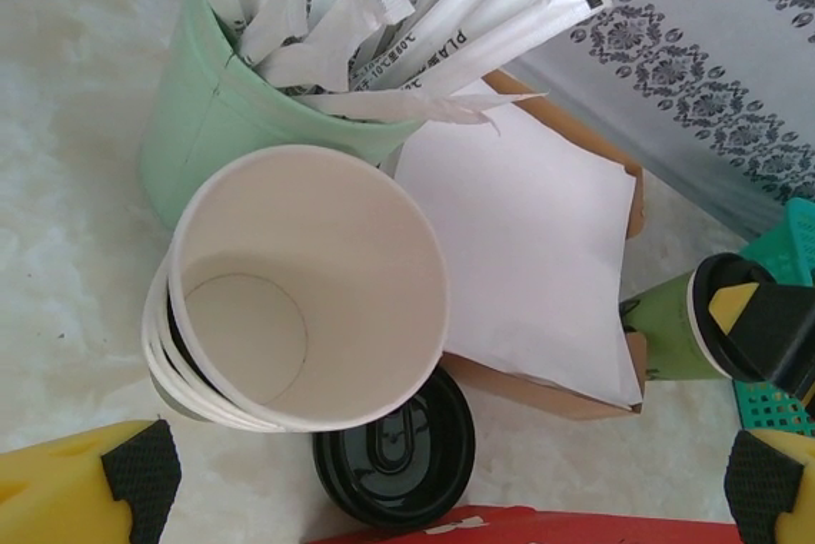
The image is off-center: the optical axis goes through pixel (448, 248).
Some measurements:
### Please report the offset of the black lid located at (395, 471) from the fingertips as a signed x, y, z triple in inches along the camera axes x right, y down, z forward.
(-1.2, 3.4, 8.3)

